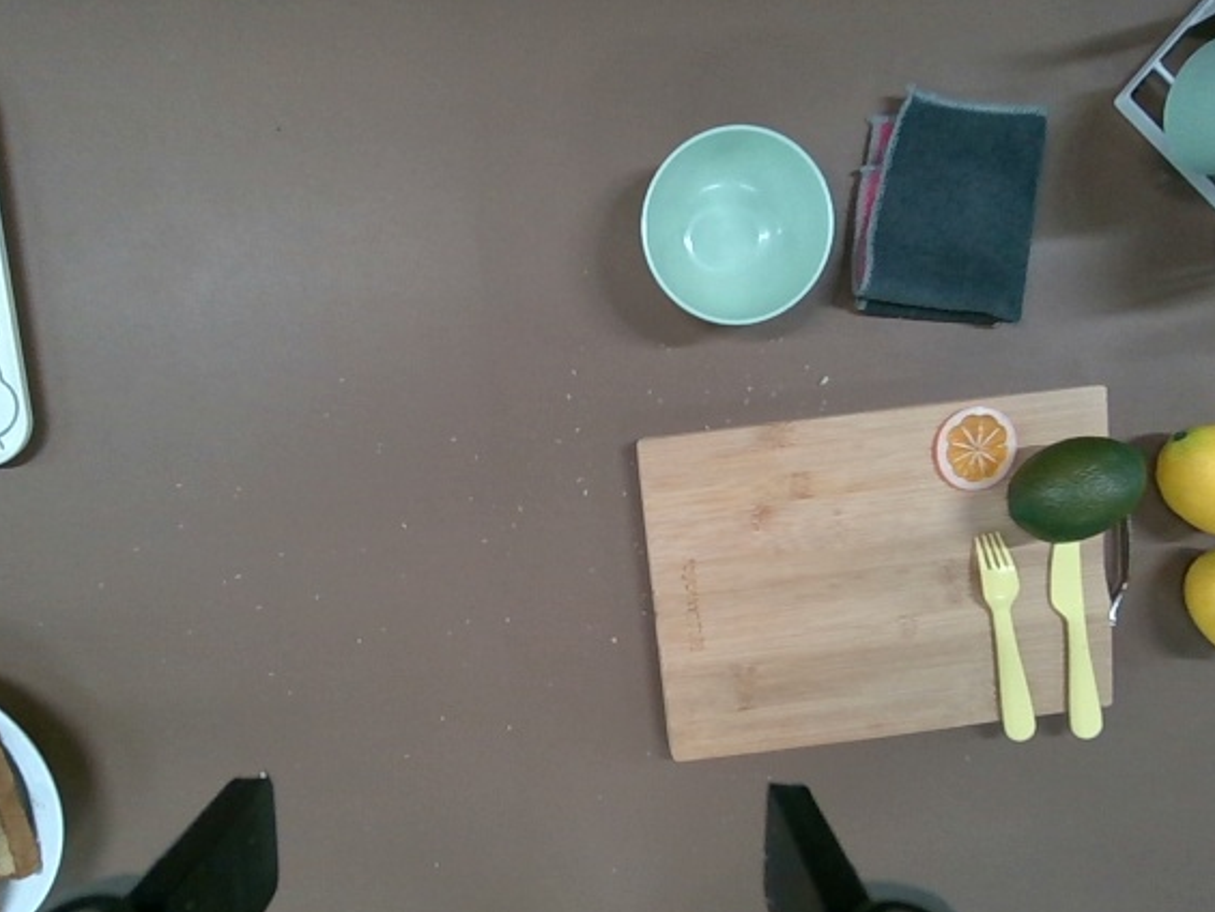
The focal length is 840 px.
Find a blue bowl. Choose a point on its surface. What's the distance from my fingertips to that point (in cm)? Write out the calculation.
Where the fingertips would meet: pixel (528, 803), depth ≈ 16.4 cm
Blue bowl: pixel (738, 222), depth ≈ 54.7 cm
Ahead = object depth - fingertip depth = 54.7 - 16.4 = 38.3 cm
Right of the fingertips ≈ 11.3 cm
Down from the fingertips ≈ -24.3 cm
Distance = √(ahead² + right² + down²) = √(38.3² + 11.3² + (-24.3)²) = 46.7 cm
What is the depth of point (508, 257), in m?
0.568
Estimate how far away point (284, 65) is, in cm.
54.7
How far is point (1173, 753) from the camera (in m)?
0.630
